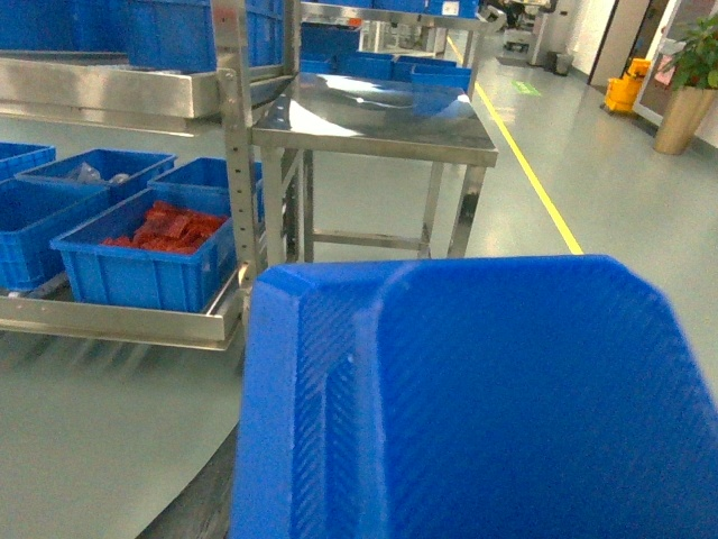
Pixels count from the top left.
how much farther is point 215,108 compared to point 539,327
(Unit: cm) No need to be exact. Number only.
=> 82
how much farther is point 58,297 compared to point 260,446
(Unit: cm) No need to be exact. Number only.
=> 106
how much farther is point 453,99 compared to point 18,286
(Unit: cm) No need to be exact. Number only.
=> 23
